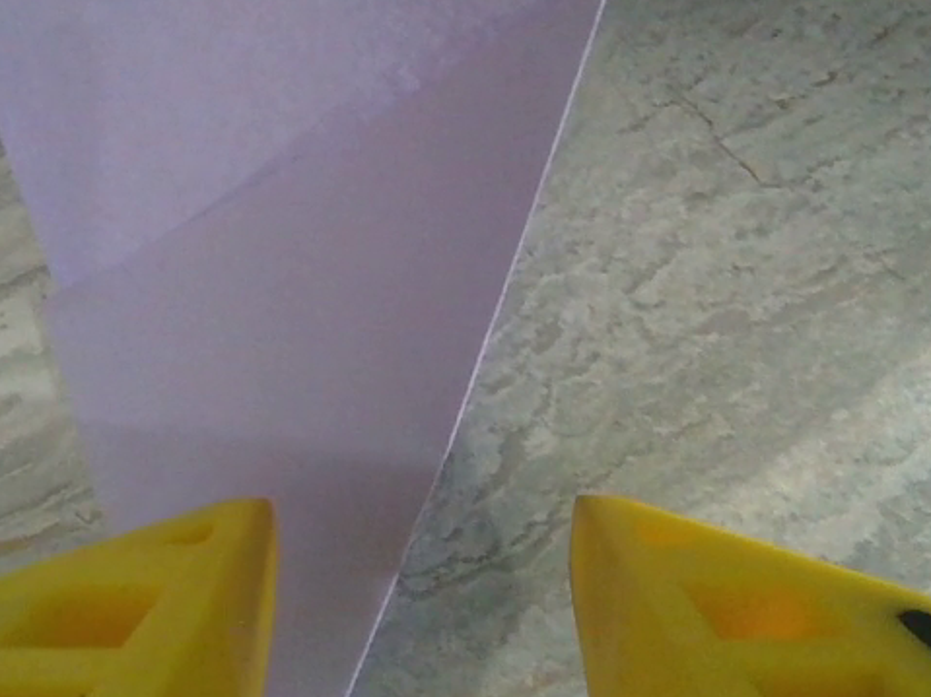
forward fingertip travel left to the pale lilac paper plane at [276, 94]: 47 mm
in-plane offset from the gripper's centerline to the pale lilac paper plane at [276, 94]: 22 mm left / 44 mm up
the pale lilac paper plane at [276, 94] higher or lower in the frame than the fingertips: higher
